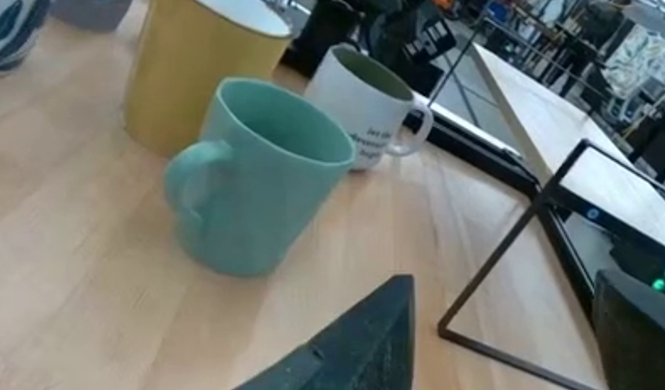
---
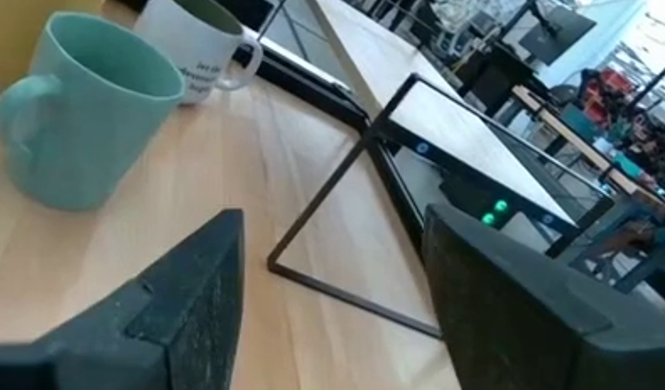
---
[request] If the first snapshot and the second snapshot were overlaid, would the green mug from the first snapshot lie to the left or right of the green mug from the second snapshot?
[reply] right
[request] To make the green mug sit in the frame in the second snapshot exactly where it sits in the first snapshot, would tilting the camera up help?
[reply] yes
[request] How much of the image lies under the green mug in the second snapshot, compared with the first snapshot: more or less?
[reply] more
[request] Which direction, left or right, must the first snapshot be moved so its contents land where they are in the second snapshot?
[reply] left
